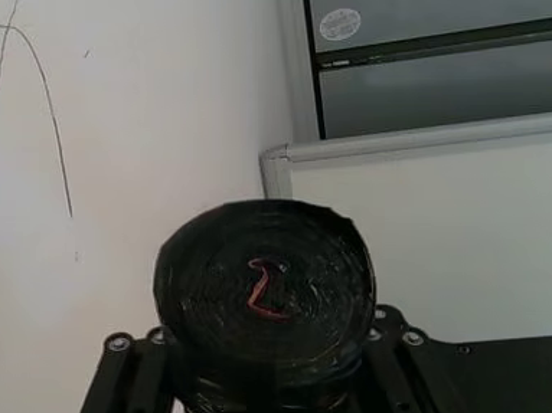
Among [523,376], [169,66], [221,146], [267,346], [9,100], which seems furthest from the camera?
[221,146]

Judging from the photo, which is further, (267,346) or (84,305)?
(84,305)

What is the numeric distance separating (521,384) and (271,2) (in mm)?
947

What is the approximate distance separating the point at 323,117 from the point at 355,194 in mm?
558

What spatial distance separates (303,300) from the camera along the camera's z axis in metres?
0.127

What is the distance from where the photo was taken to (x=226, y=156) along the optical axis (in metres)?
0.659

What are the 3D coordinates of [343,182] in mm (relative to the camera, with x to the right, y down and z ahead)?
(94, -34, 806)

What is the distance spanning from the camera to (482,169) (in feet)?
2.561

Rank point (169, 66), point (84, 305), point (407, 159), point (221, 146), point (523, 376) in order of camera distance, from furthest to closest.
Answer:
point (407, 159) → point (221, 146) → point (169, 66) → point (84, 305) → point (523, 376)

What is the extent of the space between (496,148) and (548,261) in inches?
7.13

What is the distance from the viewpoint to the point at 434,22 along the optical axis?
1240 mm

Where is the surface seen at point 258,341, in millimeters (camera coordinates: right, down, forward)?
(-4, 29, 121)

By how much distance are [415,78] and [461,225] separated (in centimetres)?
57.5

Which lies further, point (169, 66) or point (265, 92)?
point (265, 92)

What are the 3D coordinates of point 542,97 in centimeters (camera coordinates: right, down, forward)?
(57.7, -23.7, 126.9)

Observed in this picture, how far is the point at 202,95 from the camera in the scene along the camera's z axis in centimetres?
56.9

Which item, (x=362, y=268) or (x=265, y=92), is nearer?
(x=362, y=268)

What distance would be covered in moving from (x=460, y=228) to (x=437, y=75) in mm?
578

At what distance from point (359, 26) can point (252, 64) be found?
20.30 inches

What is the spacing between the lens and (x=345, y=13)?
1.256 metres

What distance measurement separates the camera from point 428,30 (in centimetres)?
124.8

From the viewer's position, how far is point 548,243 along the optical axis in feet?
2.632

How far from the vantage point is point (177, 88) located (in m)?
0.495
